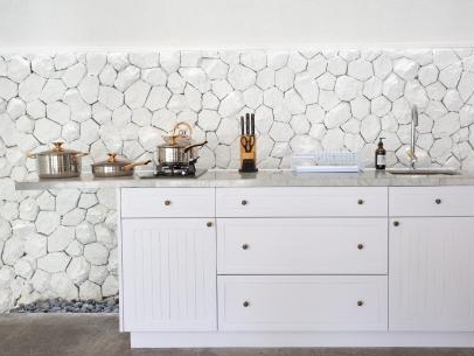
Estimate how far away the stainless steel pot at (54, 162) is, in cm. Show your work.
Edge pixels: (27, 155), (86, 155)
Actual span ≈ 36.1 cm
Span in the image = 86 - 27 = 59 px
Focal length ≈ 500 px
Depth = focal length · actual span / span in the image = 500 · 36.1 / 59 = 305.9 cm
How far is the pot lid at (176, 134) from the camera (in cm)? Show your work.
Edge pixels: (162, 138), (192, 138)
Actual span ≈ 19.9 cm
Span in the image = 192 - 162 = 30 px
Depth = focal length · actual span / span in the image = 500 · 19.9 / 30 = 331.7 cm
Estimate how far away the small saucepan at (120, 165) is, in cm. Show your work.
Edge pixels: (91, 164), (150, 162)
Actual span ≈ 36.6 cm
Span in the image = √((150 - 91)² + (164 - 162)²) = 59 px
Depth = focal length · actual span / span in the image = 500 · 36.6 / 59 = 310.2 cm
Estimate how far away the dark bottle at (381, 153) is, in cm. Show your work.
Edge pixels: (380, 137), (380, 169)
Actual span ≈ 21.7 cm
Span in the image = 169 - 137 = 32 px
Depth = focal length · actual span / span in the image = 500 · 21.7 / 32 = 339.1 cm
